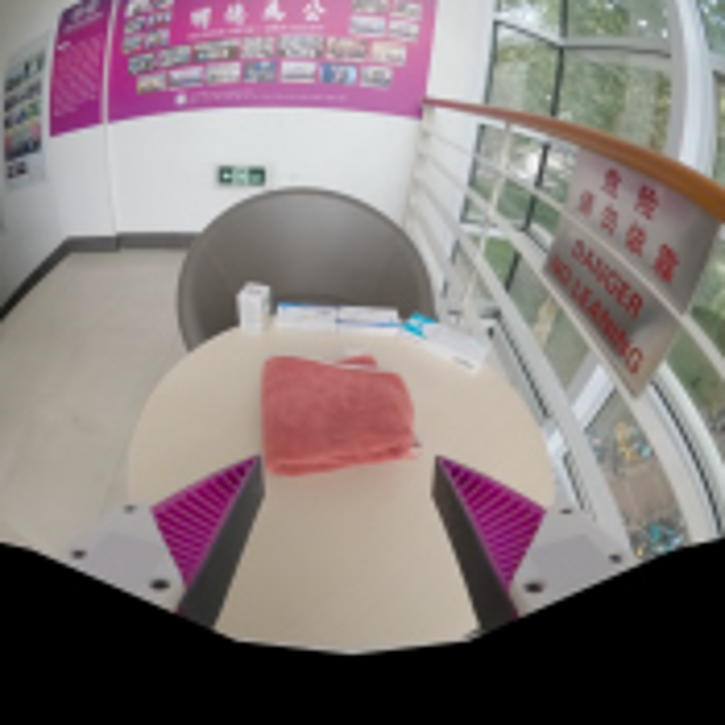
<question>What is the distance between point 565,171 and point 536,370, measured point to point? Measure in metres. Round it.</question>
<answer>2.2 metres</answer>
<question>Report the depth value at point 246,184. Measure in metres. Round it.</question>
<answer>2.1 metres</answer>
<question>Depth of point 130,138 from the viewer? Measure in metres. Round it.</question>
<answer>1.8 metres</answer>
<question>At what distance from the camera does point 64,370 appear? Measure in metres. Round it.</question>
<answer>1.4 metres</answer>
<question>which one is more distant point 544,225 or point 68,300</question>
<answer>Point 544,225</answer>
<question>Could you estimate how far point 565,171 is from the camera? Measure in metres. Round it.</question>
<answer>2.1 metres</answer>
